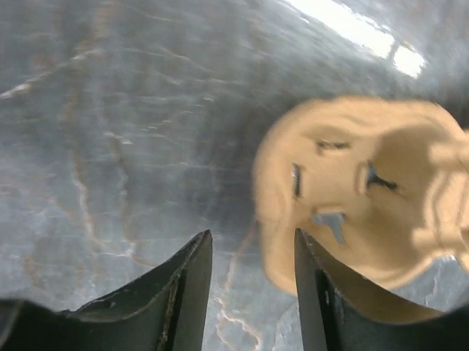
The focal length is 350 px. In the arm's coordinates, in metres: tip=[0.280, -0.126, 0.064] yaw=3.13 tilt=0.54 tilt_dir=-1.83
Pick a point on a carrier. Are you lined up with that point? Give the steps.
Carrier: at (376, 203)
Where the gripper would land: (239, 193)
Gap right in the image ~ 0.083 m
Gap up in the image ~ -0.010 m
Image right, in the arm's axes = (cos(yaw), sin(yaw)) = (cos(3.13), sin(3.13)) = (-1.000, 0.012)
Image up, in the arm's axes = (-sin(yaw), cos(yaw)) = (-0.012, -1.000)
Move = gap right * image right + gap up * image up = 0.083 * (-1.000, 0.012) + (-0.010) * (-0.012, -1.000) = (-0.083, 0.011) m
New position = tip + move = (0.280, -0.126) + (-0.083, 0.011) = (0.197, -0.115) m
Length of the move = sqrt((-0.083)**2 + 0.011**2) = 0.084 m
Lined up (within 0.02 m)? 0.084 >= 0.02, so no
